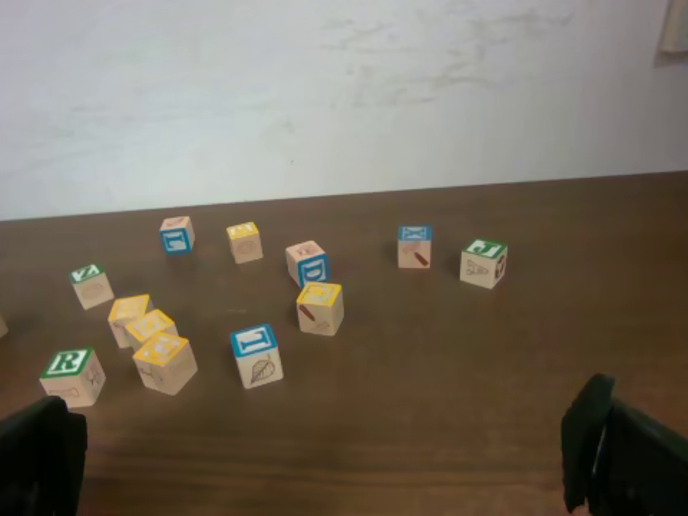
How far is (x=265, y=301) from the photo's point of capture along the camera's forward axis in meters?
0.429

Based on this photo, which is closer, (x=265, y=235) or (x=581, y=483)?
(x=581, y=483)

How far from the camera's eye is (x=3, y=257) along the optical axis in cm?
55.0

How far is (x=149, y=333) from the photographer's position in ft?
1.151

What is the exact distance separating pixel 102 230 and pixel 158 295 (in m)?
0.214

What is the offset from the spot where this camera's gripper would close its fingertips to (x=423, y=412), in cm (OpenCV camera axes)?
(6.1, 6.7, 21.7)

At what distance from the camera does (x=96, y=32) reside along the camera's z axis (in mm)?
530

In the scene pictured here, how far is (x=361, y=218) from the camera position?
56.8cm

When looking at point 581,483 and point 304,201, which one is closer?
point 581,483

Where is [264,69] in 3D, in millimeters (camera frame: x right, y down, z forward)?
(-97, -229, 556)

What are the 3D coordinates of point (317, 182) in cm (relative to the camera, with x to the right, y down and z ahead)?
(-3.7, -10.2, 63.0)

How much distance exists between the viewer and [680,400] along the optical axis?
12.24 inches

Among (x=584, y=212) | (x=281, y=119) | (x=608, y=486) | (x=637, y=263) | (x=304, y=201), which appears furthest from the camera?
(x=304, y=201)

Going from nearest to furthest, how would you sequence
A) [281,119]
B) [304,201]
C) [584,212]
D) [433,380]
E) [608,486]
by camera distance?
[608,486] → [433,380] → [584,212] → [281,119] → [304,201]

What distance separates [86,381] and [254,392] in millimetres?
123

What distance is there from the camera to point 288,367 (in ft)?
1.158

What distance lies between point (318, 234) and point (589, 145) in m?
0.358

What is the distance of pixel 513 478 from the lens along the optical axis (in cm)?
26.8

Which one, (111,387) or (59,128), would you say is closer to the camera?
(111,387)

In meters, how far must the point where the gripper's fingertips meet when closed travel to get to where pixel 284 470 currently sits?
0.206

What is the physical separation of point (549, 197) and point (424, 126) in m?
0.172

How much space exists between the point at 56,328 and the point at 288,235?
260 millimetres

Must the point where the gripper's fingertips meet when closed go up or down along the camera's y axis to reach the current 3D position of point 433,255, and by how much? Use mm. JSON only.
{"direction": "up", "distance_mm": 37}

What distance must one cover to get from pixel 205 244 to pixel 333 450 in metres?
0.327

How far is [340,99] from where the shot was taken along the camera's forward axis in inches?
22.62

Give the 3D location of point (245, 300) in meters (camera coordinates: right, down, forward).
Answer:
(-0.093, 0.040, 0.434)

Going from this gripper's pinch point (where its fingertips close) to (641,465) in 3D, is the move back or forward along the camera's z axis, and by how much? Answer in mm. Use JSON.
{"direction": "back", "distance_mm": 18}
